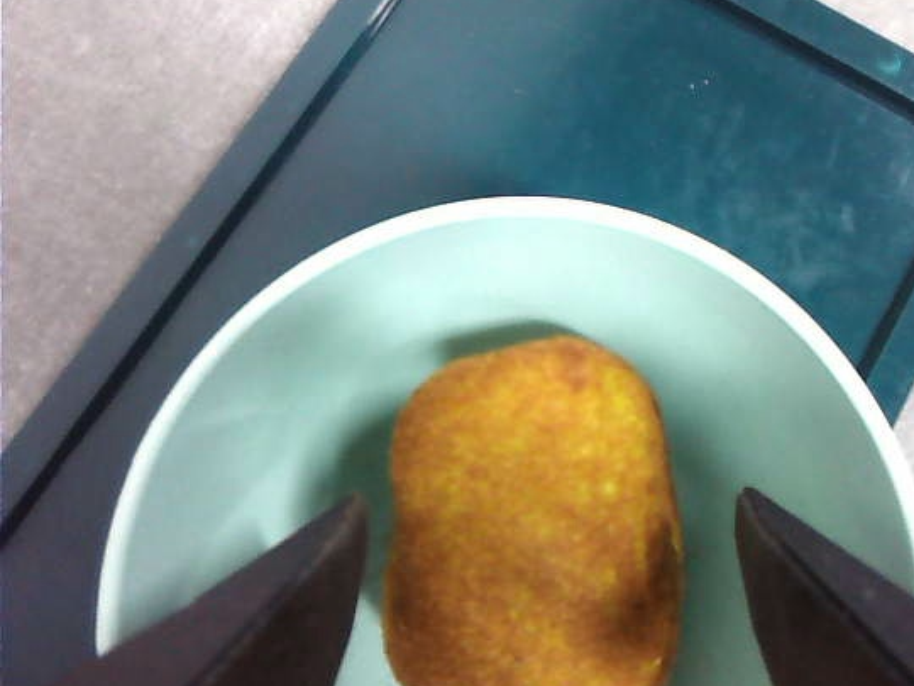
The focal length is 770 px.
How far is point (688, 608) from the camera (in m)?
0.16
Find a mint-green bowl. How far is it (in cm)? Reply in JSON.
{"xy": [762, 381], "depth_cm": 13.3}
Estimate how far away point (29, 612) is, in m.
0.16
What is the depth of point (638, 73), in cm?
19.3
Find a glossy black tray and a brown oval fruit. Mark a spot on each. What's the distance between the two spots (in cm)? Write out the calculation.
Glossy black tray: pixel (677, 92), depth ≈ 19.3 cm
Brown oval fruit: pixel (534, 541), depth ≈ 12.5 cm
Offset in the image plane ≈ 10.0 cm
Depth offset = 19.3 − 12.5 = 6.8 cm
Distance = √(offset in the image plane² + depth offset²) = √(10.0² + 6.8²) = 12.1 cm
